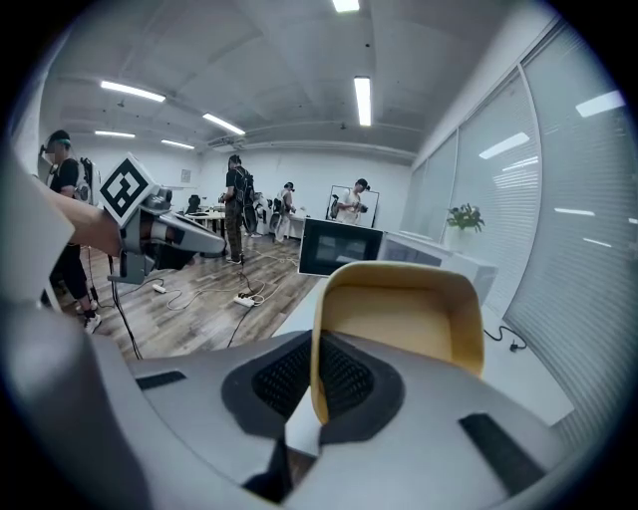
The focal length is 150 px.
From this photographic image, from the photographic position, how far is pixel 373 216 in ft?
11.728

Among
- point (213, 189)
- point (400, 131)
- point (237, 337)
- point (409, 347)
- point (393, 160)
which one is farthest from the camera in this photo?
point (213, 189)

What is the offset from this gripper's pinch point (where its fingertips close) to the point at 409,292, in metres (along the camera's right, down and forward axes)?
(0.101, -0.014, 0.036)

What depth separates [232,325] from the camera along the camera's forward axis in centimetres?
114.2

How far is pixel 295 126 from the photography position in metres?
3.010

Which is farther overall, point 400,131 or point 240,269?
point 400,131

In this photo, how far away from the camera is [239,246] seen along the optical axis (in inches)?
90.87

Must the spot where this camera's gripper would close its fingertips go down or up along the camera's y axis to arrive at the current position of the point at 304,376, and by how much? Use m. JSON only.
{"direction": "down", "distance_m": 0.033}

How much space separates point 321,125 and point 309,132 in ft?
1.736

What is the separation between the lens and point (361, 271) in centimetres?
12.5

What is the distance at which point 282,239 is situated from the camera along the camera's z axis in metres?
3.960

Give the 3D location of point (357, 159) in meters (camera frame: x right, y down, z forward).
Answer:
(0.968, -2.520, 3.518)

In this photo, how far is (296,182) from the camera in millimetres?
3975

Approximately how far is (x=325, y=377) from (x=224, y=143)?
6148mm

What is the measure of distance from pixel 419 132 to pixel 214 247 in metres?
4.129

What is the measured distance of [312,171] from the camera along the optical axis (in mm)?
3826

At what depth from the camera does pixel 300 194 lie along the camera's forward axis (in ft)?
13.122

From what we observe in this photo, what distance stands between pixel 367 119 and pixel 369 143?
954 mm

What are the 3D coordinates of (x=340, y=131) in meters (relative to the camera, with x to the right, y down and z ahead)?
(0.491, -3.070, 3.103)

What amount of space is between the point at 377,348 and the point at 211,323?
151.7cm

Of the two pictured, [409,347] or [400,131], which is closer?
[409,347]

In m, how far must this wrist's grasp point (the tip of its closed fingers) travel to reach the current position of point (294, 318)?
0.314

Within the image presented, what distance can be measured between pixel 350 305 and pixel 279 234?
3913mm

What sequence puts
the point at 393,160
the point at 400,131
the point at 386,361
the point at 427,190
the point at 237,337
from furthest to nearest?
the point at 393,160
the point at 400,131
the point at 427,190
the point at 237,337
the point at 386,361

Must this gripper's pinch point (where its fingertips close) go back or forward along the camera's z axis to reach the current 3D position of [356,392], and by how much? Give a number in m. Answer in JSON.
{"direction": "back", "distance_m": 0.047}

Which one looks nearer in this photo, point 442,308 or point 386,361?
point 386,361

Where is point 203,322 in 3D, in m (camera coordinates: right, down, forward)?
(-1.035, 0.596, 1.067)
